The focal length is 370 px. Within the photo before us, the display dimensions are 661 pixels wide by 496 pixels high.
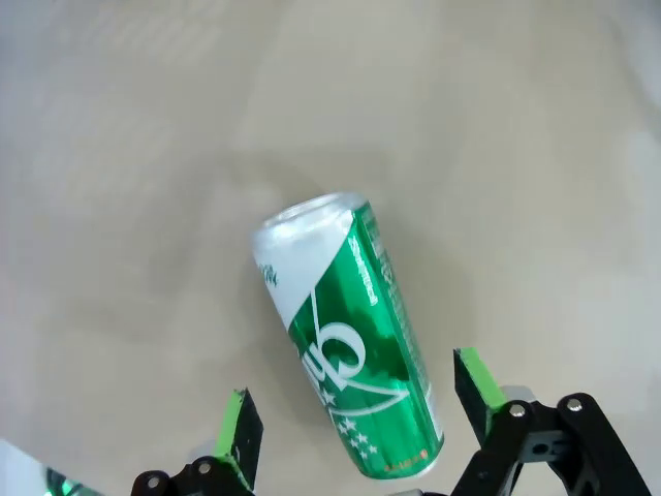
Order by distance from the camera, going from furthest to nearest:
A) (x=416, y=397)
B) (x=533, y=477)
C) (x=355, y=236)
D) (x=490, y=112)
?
(x=533, y=477), (x=490, y=112), (x=416, y=397), (x=355, y=236)

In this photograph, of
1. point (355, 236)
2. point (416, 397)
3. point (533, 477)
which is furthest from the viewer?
point (533, 477)

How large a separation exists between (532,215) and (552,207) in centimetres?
1.5

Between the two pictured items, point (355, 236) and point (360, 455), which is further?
point (360, 455)

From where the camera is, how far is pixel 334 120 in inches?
6.81

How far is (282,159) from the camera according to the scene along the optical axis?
0.175 metres

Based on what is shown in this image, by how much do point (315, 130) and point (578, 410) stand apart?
0.526ft

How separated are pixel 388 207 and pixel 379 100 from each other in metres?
0.054

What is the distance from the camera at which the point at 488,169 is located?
186 mm

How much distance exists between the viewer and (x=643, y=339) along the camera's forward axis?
0.744 ft

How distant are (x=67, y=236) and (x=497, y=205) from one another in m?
0.241

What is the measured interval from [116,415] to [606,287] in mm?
341

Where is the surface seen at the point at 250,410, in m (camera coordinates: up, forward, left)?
(-0.052, 0.126, 0.032)

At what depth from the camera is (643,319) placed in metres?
0.222

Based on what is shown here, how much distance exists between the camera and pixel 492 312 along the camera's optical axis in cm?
20.5

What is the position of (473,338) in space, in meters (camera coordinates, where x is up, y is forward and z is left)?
(-0.042, 0.207, -0.080)

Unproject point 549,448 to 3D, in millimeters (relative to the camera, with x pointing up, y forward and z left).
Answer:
(-53, 88, -62)

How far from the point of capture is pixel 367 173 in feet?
0.594

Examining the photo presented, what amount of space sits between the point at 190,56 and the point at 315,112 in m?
0.071

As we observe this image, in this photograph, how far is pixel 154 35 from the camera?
14.9 cm

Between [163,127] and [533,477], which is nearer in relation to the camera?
[163,127]

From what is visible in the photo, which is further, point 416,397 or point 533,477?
point 533,477

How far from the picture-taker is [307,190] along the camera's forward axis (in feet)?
0.594
